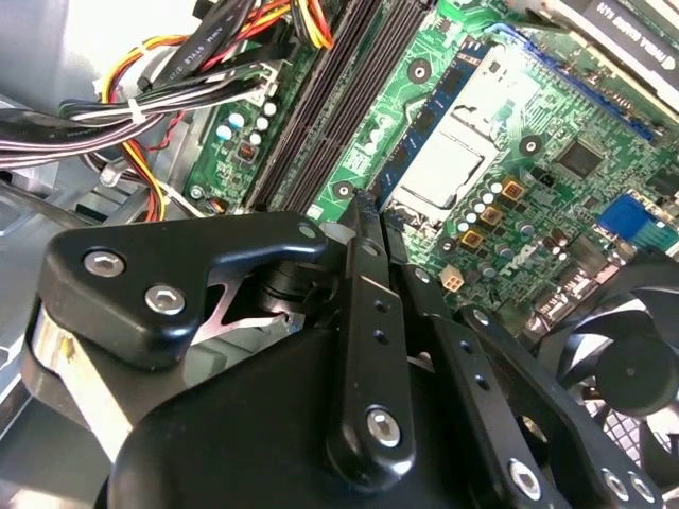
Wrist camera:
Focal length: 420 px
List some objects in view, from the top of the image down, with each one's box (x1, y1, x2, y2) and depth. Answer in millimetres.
black RAM slot: [281, 0, 435, 213]; 194 mm
black RAM slot: [245, 0, 382, 210]; 190 mm
green motherboard: [186, 0, 679, 330]; 234 mm
black cable bundle: [0, 45, 294, 170]; 145 mm
black cooling fan: [538, 250, 679, 490]; 194 mm

